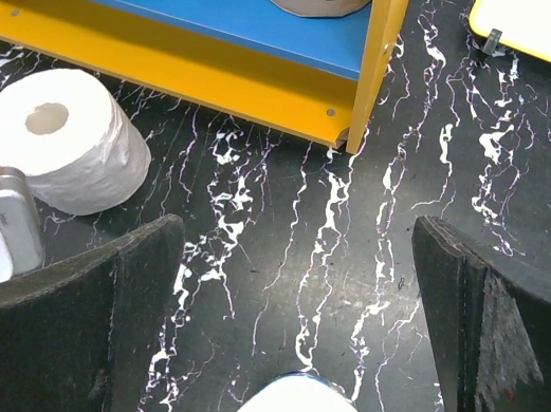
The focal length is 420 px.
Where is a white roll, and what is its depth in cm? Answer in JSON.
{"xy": [55, 125], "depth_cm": 36.7}
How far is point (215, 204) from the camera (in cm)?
43.9
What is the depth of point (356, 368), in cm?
38.0
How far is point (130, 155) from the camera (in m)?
0.407
